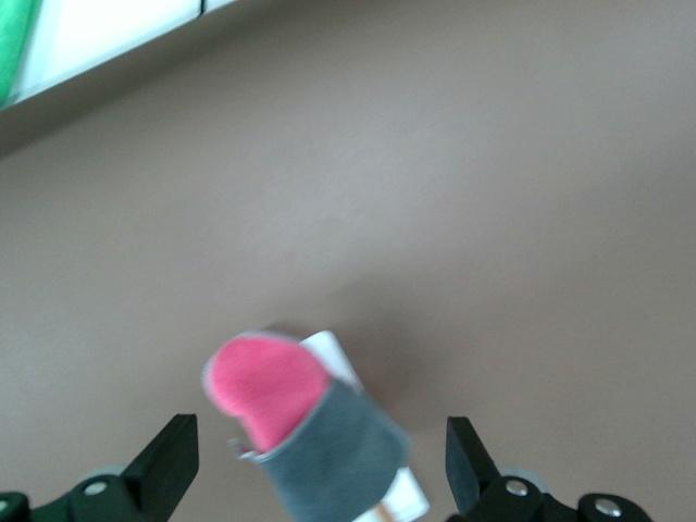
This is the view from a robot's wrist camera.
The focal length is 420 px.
Input: Let me know the depth of the grey cloth near (332, 470). Round it. Say it as you would aloud.
Output: Thirteen inches.
Input: Along the gripper frame's vertical axis, how far is the grey cloth near (332, 470) from where the gripper points? Round it. Say it as you would aloud.
Output: Five inches down.
